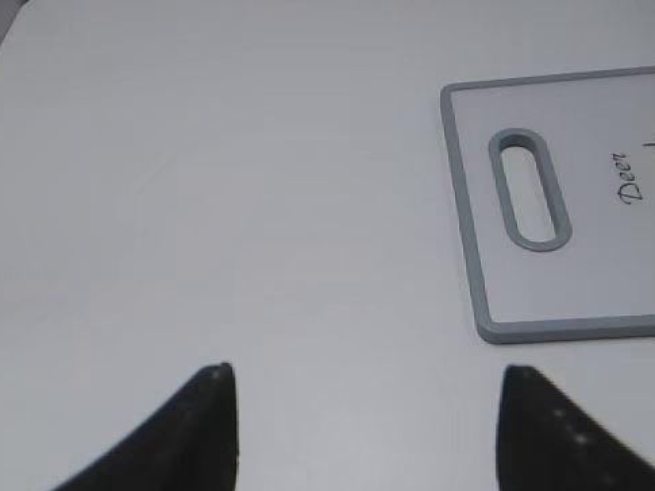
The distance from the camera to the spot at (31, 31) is 62 centimeters.
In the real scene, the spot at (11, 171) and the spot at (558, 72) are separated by 42 centimeters, point to point.
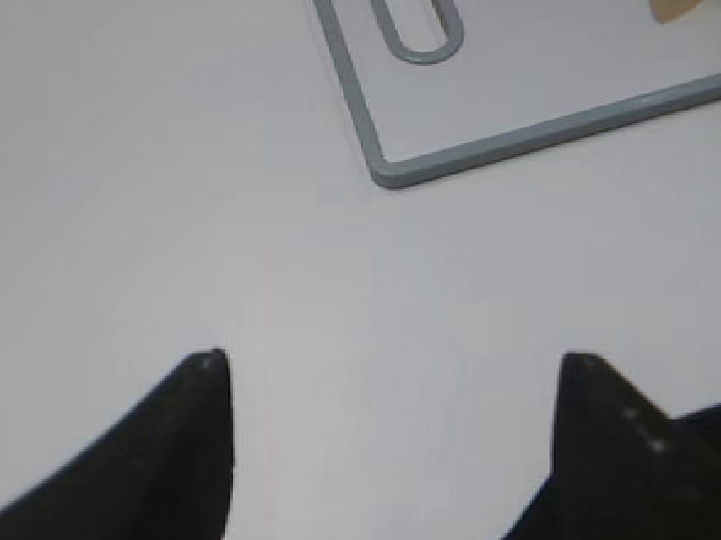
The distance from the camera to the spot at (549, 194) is 37 centimeters.
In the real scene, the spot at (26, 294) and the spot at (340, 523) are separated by 16 centimeters, point to point.
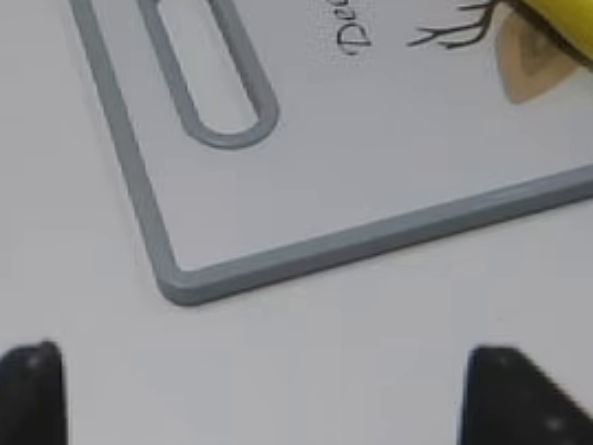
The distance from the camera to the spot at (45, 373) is 11 centimeters.
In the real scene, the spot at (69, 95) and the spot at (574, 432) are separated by 36 centimeters, point to point.
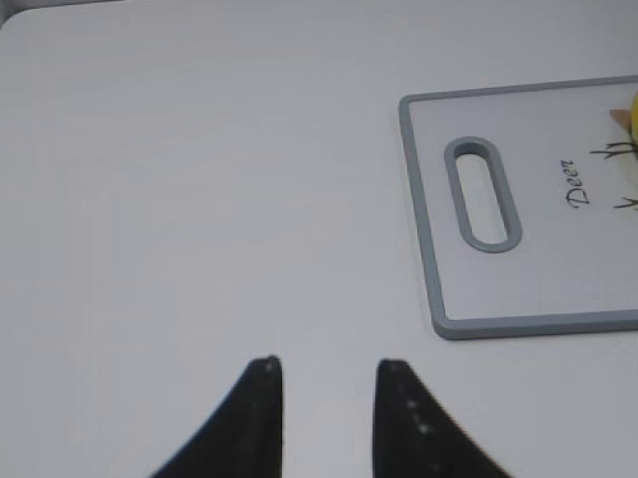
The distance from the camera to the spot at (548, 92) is 51 centimeters.
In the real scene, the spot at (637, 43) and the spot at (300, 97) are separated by 29 centimeters, point to point.
